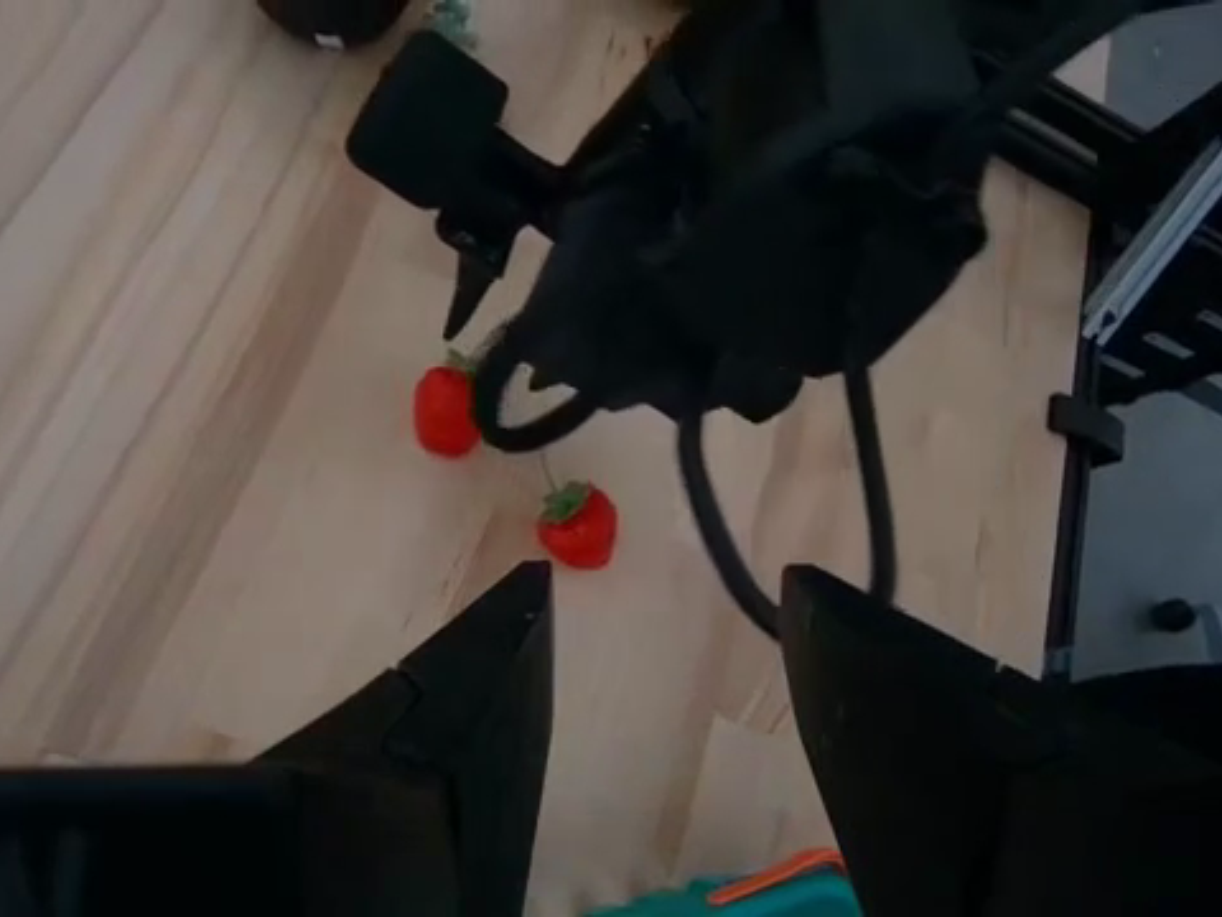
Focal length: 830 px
[request] Can I get the width of the small red toy strawberry at x=579, y=510, in cm?
[reply] Width-wise, the small red toy strawberry at x=579, y=510 comes in at 3.5 centimetres.
